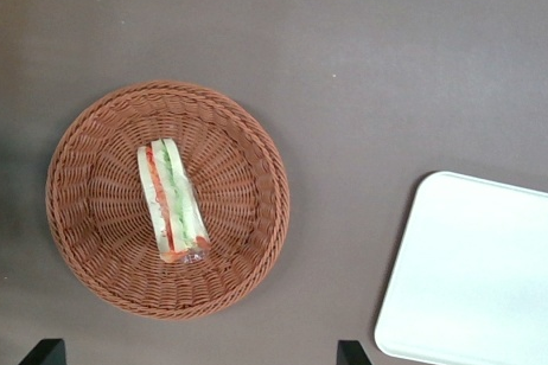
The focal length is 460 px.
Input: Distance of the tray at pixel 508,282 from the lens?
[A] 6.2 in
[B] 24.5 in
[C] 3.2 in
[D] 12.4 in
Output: [B]
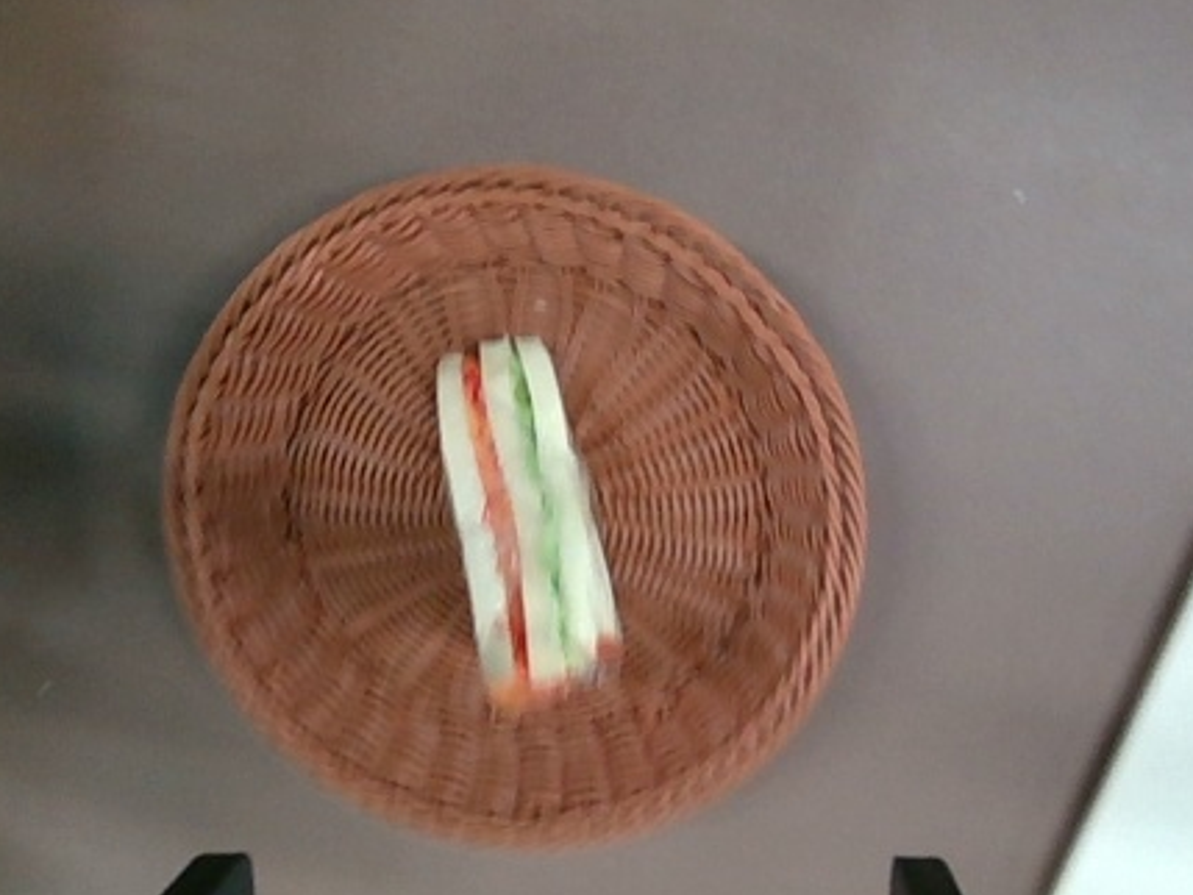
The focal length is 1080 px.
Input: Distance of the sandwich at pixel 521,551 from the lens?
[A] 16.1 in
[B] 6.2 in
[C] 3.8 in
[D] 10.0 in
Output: [A]
